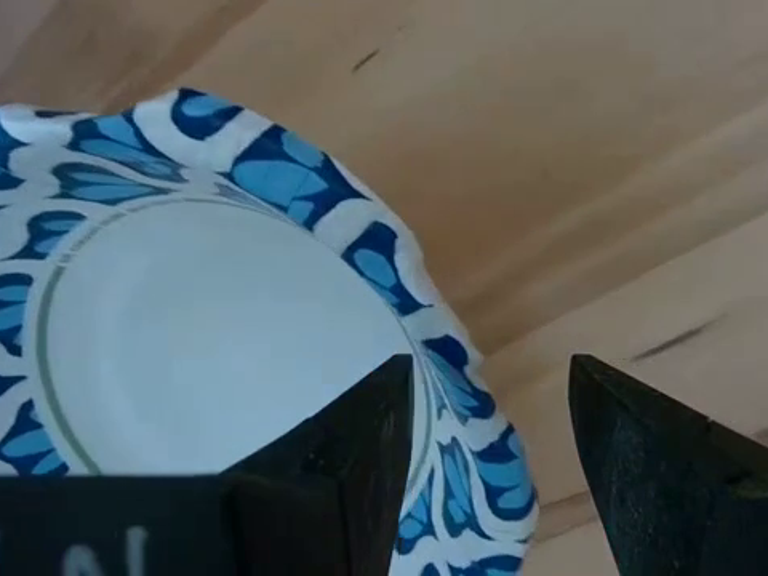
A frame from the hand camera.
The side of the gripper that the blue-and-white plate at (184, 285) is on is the left.
